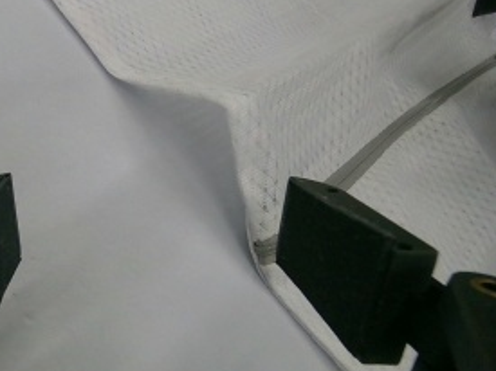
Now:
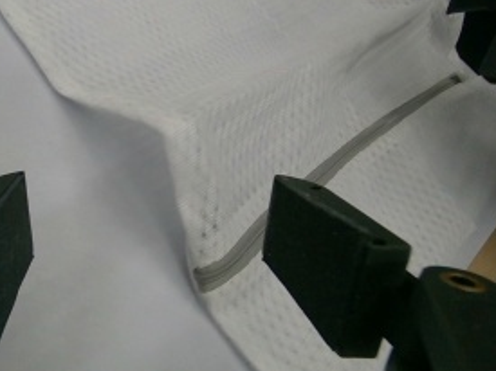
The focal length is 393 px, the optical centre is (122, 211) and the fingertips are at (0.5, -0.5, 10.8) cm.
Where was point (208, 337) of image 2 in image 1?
[267, 309]
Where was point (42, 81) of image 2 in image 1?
[96, 66]
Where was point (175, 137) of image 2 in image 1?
[238, 112]
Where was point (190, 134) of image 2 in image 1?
[251, 109]
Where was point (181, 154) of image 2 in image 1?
[243, 129]
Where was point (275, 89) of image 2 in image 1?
[322, 68]
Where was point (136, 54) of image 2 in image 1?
[182, 39]
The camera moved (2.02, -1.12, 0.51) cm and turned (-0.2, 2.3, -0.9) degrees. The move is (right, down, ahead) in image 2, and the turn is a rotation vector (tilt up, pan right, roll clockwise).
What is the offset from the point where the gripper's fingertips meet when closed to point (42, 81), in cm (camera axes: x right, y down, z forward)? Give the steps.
Same point in image 1: (96, 66)
Lens distortion: small
With the camera's turn undone = (96, 66) rotated by (0.2, -2.3, 0.9) degrees = (82, 63)
Parallax in x = 82 - 42 = 40 px
Pixels from centre = 82 - 122 = -40 px
Depth = (focal length × move right - pixels from centre × move ahead) / parallax = (393 × 2.02 - (-40) × 0.51) / 40 = (793.86 - (-20.4)) / 40 = 814.26 / 40 = 20.4 cm
Right of the camera = (x - centre x) × depth / focal length = (42 - 122) × 20.4 / 393 = -4.2 cm
Down from the camera = (y - centre y) × depth / focal length = (81 - 211) × 20.4 / 393 = -6.7 cm
Offset = (right, down, depth) - fingertips = (-4.2, -6.7, 20.4) - (0.5, -0.5, 10.8) = (-4.7, -6.2, 9.6) cm
Between the fingers? no
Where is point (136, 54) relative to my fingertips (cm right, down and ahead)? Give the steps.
Same point in image 1: (182, 39)
Lens distortion: small
With the camera's turn undone = (182, 39) rotated by (0.2, -2.3, 0.9) degrees = (169, 39)
Parallax in x = 169 - 136 = 33 px
Pixels from centre = 169 - 122 = 47 px
Depth = (focal length × move right - pixels from centre × move ahead) / parallax = (393 × 2.02 - 47 × 0.51) / 33 = (793.86 - 23.97) / 33 = 769.89 / 33 = 23.3 cm
Right of the camera = (x - centre x) × depth / focal length = (136 - 122) × 23.3 / 393 = 0.8 cm
Down from the camera = (y - centre y) × depth / focal length = (54 - 211) × 23.3 / 393 = -9.3 cm
Offset = (right, down, depth) - fingertips = (0.8, -9.3, 23.3) - (0.5, -0.5, 10.8) = (0.3, -8.8, 12.5) cm
Between the fingers? no
